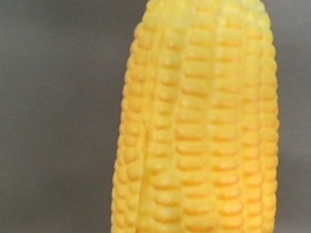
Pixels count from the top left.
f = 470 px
1. What's the range from the camera to the corn at (198,138)?
(A) 1.1 inches (B) 4.7 inches (C) 2.3 inches (D) 9.8 inches
B
2. If I drew a straight line from pixel (22,170) to the corn at (198,138), how long would it be?
(A) 4.3 inches (B) 8.9 inches
A
3. Tell which is farther away: pixel (2,52) or pixel (125,138).
(A) pixel (2,52) (B) pixel (125,138)
A
4. pixel (22,170) or pixel (237,149) nearer to camera
(A) pixel (22,170) (B) pixel (237,149)
B
5. If I'm looking through this camera, how far away is pixel (285,222)?
(A) 7.6 inches (B) 4.8 inches (C) 3.0 inches (D) 1.9 inches
A
